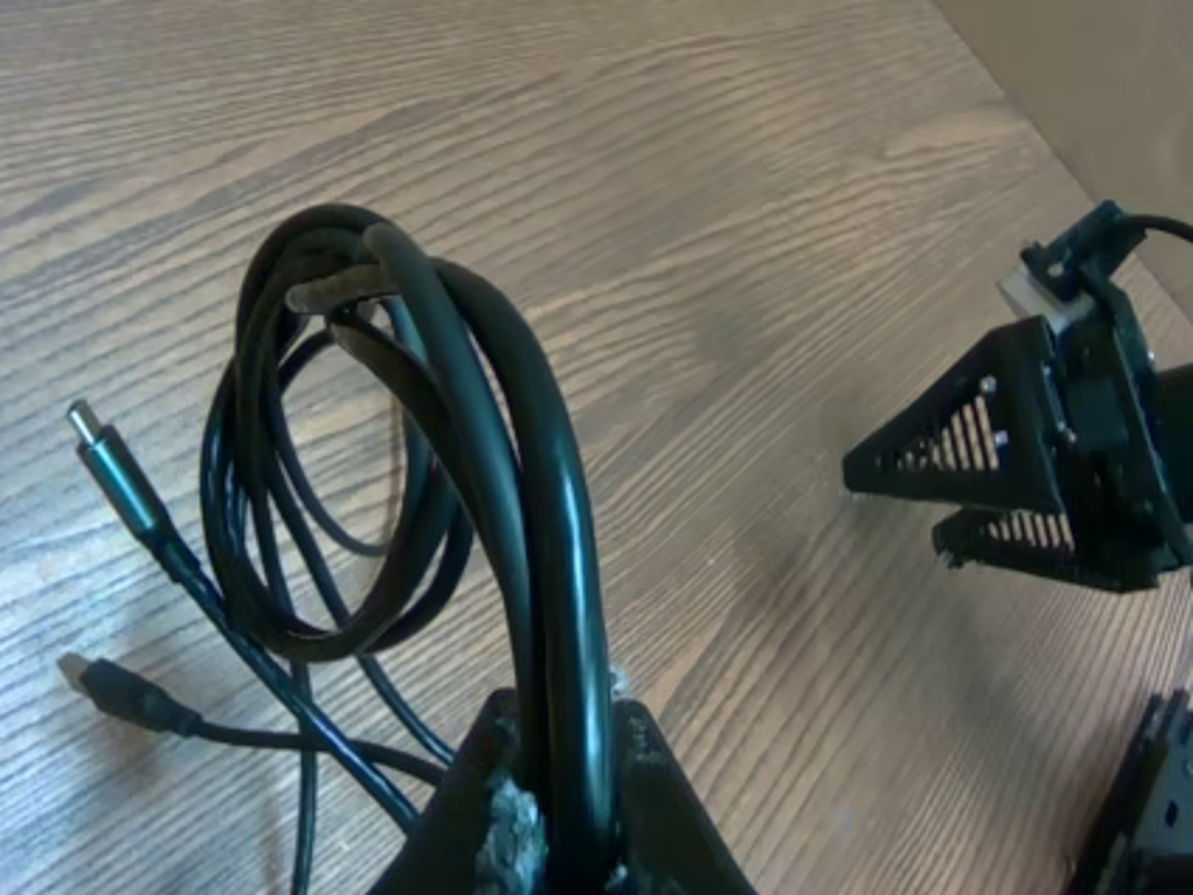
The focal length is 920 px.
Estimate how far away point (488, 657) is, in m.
0.340
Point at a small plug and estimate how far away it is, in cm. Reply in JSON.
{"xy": [111, 685], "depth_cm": 27.5}
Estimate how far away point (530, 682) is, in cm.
8.4
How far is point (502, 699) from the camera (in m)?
0.091
